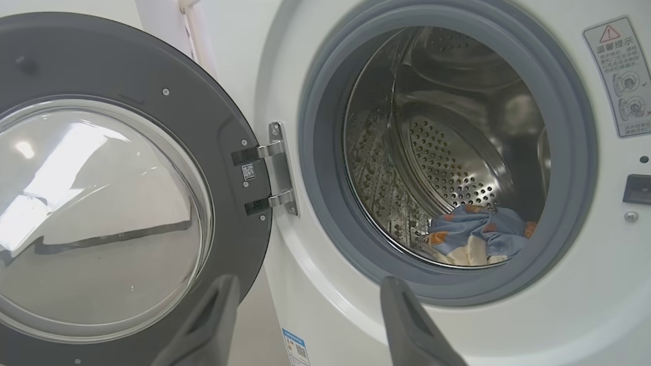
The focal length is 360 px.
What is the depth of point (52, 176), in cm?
38.5
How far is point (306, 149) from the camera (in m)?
0.48
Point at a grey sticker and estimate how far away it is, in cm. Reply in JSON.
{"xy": [610, 36], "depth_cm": 23.0}
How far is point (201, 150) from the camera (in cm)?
45.6
